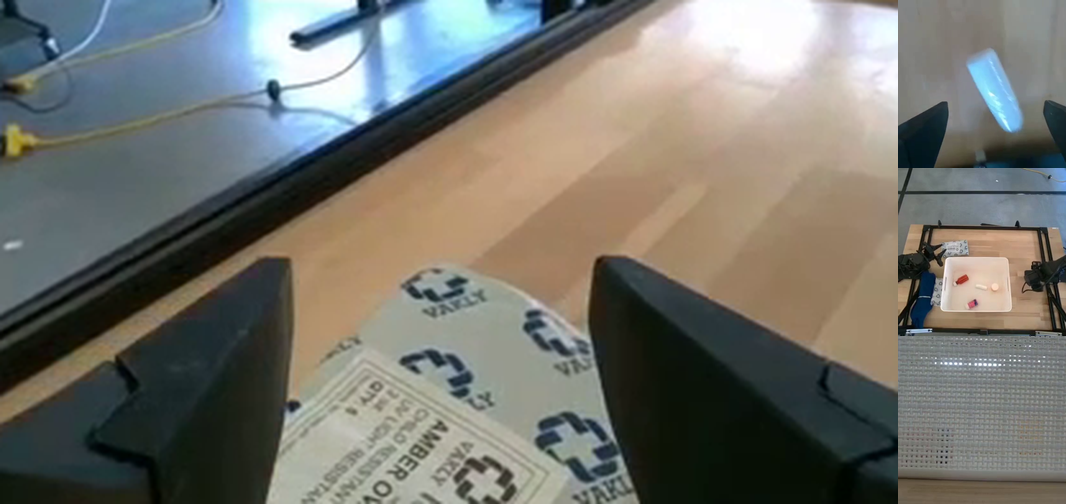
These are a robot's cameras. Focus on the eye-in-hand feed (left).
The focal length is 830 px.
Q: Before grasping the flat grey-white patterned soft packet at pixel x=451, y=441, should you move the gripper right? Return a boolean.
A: True
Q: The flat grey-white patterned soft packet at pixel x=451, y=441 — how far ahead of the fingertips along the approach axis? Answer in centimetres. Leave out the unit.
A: 10.8
